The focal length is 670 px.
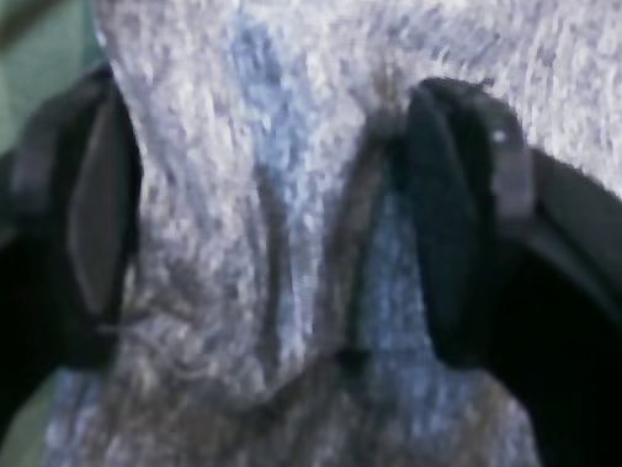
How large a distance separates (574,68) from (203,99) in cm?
7.0

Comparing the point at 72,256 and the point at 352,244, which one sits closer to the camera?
the point at 72,256

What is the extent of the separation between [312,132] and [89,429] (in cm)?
5.5

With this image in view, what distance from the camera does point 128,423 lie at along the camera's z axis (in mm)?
99

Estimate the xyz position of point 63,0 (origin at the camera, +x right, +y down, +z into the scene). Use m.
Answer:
(-0.041, -0.038, 0.105)

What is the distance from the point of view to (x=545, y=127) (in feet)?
0.404

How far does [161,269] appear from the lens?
101 millimetres

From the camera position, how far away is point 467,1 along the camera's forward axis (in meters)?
0.119

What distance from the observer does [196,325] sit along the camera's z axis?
0.102 m

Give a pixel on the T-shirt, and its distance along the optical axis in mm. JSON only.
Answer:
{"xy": [586, 129], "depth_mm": 125}

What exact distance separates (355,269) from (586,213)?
0.137 ft

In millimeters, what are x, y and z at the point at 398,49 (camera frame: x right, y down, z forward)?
(15, -32, 113)

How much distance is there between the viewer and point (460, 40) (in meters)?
0.118

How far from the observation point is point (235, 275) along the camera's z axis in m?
0.103

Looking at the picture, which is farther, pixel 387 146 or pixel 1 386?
pixel 387 146

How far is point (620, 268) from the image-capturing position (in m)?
0.069

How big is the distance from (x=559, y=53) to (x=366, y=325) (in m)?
0.062
